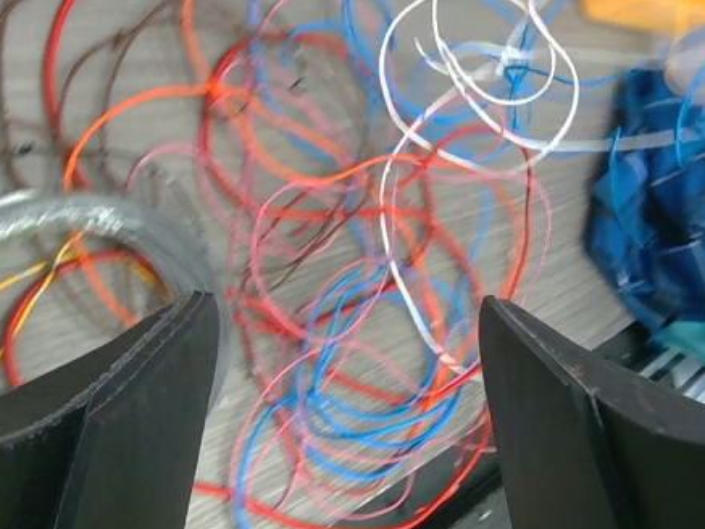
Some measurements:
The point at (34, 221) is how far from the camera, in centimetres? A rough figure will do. 22 centimetres.
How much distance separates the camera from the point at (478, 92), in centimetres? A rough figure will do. 44 centimetres.
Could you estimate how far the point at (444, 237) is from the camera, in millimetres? Maybe 397 millimetres.
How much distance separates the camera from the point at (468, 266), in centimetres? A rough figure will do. Roughly 41 centimetres from the viewpoint.
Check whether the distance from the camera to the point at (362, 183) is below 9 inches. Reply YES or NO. NO
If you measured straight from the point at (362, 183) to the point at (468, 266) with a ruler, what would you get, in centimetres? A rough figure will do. The distance is about 10 centimetres.
